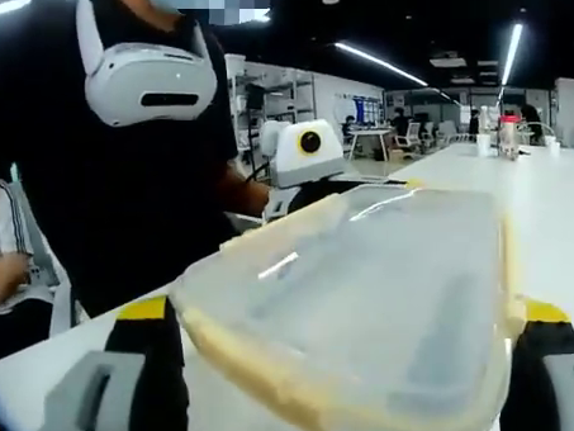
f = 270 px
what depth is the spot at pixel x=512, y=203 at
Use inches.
It's 13.3 inches away.
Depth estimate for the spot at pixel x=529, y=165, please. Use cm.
Looks like 60.6 centimetres.
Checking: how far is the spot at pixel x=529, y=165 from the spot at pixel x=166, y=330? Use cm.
Approximately 100.9 centimetres.
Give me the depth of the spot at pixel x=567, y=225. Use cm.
21.8 centimetres or so.
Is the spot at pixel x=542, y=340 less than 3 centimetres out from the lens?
no
